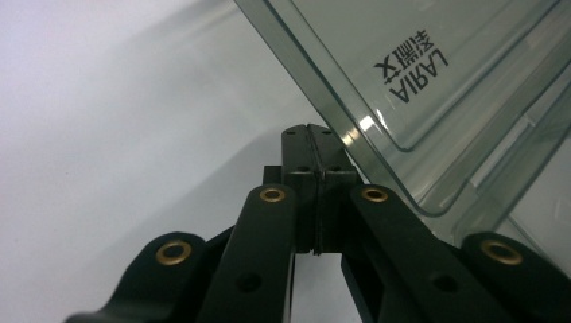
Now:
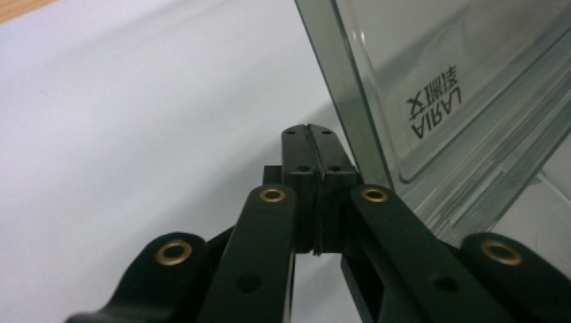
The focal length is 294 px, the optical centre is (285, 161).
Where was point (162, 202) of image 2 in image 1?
[119, 163]
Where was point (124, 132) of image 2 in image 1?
[68, 78]
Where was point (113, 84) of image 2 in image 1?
[50, 17]
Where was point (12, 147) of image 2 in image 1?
out of view
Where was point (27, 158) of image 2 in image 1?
out of view
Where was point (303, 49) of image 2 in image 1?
out of view
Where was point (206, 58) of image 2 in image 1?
out of view
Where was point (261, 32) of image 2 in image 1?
out of view
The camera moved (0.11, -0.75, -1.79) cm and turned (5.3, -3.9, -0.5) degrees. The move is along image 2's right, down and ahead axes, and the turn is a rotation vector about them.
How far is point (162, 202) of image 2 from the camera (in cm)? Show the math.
Same point in image 1: (119, 163)
Lens distortion: small
Without the rotation = (119, 163) rotated by (-5.3, 3.9, 0.5) degrees = (144, 188)
Shift in x = 144 - 162 = -18 px
Pixels from centre = 144 - 285 = -141 px
Depth = (focal length * move right - pixels from centre * move ahead) / shift = (294 * 0.11 - (-141) * (-1.79)) / (-18) = (32.34 - 252.39) / (-18) = -220.05 / (-18) = 12.2 cm
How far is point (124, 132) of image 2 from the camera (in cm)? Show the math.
Same point in image 1: (68, 78)
Lens distortion: small
Without the rotation = (68, 78) rotated by (-5.3, 3.9, 0.5) degrees = (102, 108)
Shift in y = 108 - 132 = -24 px
Pixels from centre = 108 - 161 = -53 px
Depth = (focal length * move down - pixels from centre * move ahead) / shift = (294 * (-0.75) - (-53) * (-1.79)) / (-24) = (-220.5 - 94.87) / (-24) = -315.37 / (-24) = 13.1 cm
